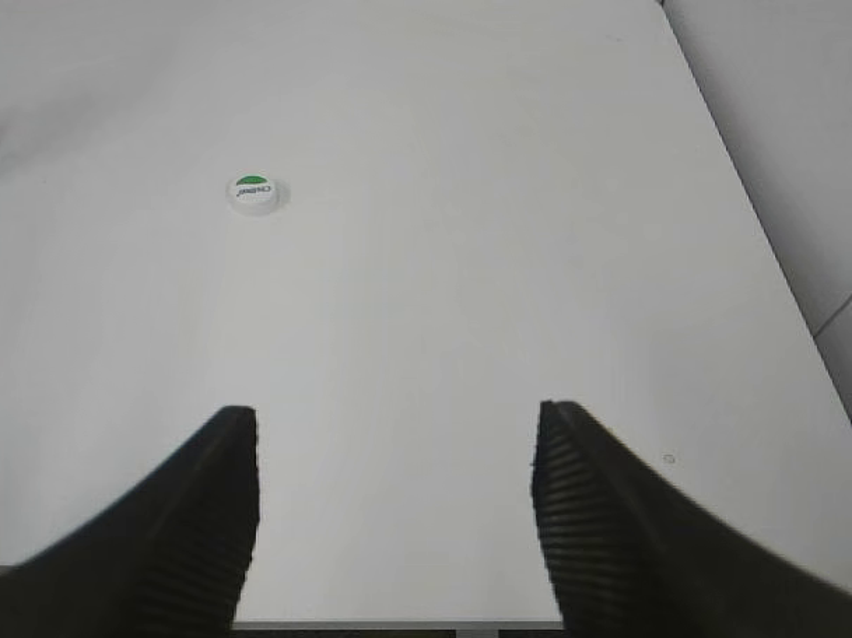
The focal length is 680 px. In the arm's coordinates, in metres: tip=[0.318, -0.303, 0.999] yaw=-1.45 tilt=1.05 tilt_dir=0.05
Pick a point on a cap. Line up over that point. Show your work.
Cap: pixel (256, 193)
Where the gripper would land: below the image
Error right in the image: about -0.065 m
Error up in the image: about 0.309 m
Image right, in the arm's axes = (cos(yaw), sin(yaw)) = (cos(-1.45), sin(-1.45)) = (0.121, -0.993)
Image up, in the arm's axes = (-sin(yaw), cos(yaw)) = (0.993, 0.121)
Move = error right * image right + error up * image up = -0.065 * (0.121, -0.993) + 0.309 * (0.993, 0.121) = (0.299, 0.102) m
Goal = tip + move = (0.318, -0.303) + (0.299, 0.102) = (0.617, -0.201) m
Length of the move = sqrt(0.299^2 + 0.102^2) = 0.316 m
Lined up before moving (within 0.02 m)? 0.316 >= 0.02, so no
